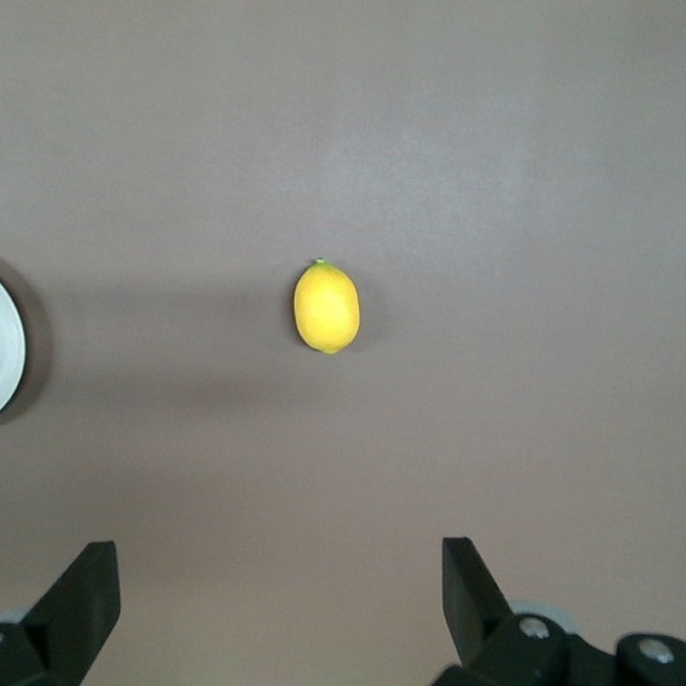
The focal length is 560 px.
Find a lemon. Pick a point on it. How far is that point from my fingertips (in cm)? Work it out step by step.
Where the fingertips would meet: at (281, 546), depth: about 16.4 cm
Lemon: at (325, 292), depth: about 52.4 cm
Forward = object depth - fingertip depth = 52.4 - 16.4 = 36.0 cm
Right of the fingertips: about 1.7 cm
Down from the fingertips: about -11.0 cm
Straight-line distance = sqrt(forward^2 + right^2 + down^2) = sqrt(36.0^2 + 1.7^2 + (-11.0)^2) = 37.7 cm
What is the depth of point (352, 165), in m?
0.551
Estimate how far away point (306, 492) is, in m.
0.620
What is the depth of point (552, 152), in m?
0.551
